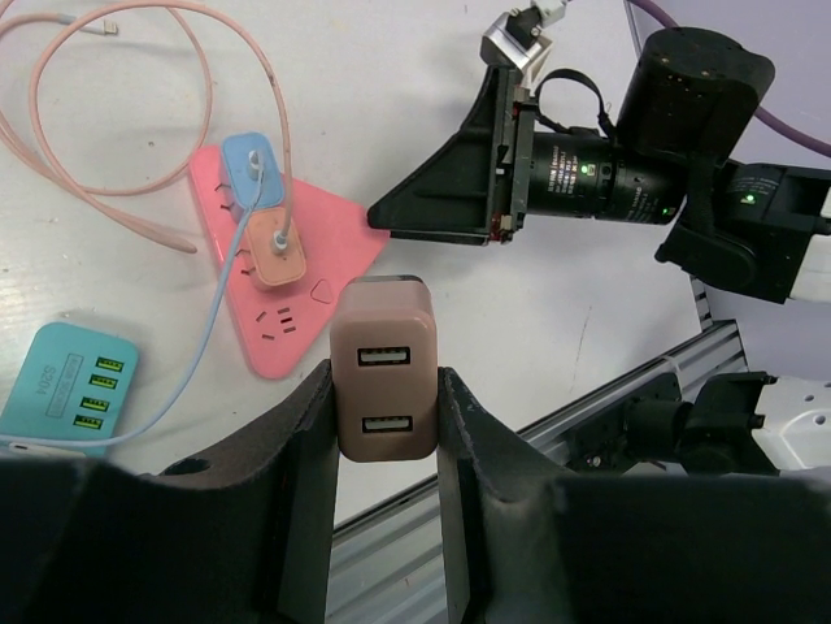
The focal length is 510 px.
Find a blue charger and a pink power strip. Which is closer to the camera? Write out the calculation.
Blue charger: pixel (70, 389), depth ≈ 26.1 cm
Pink power strip: pixel (278, 321), depth ≈ 32.5 cm
Depths: 26.1 < 32.5
Closer to the camera: blue charger
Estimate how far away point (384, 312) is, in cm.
12.2
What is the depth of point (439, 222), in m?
0.322
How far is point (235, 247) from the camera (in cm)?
30.7
